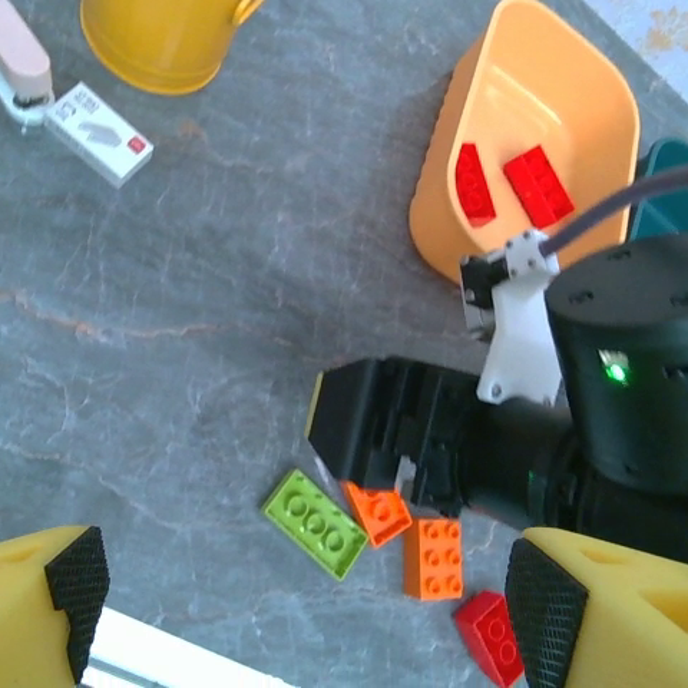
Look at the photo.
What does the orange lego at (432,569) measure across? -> 3.6 cm.
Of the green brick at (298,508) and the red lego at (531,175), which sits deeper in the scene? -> The red lego.
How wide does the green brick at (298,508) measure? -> 3.2 cm.
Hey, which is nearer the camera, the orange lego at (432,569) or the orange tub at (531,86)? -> The orange lego.
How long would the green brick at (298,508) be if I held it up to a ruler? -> 6.7 cm.
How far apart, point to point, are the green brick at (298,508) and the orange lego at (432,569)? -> 9.6 cm.
